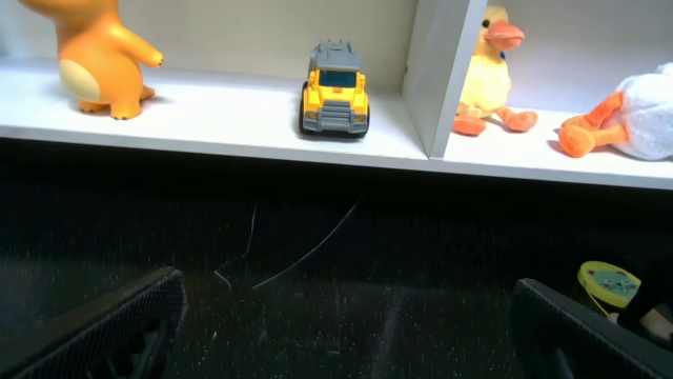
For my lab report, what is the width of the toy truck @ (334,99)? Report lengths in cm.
5.4 cm
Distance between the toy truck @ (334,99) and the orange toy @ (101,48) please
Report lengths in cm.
20.0 cm
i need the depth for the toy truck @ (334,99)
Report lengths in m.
0.281 m
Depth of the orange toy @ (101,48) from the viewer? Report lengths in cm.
28.2 cm
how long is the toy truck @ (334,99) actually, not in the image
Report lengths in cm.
8.1 cm
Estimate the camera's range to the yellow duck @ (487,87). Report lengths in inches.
13.5 in
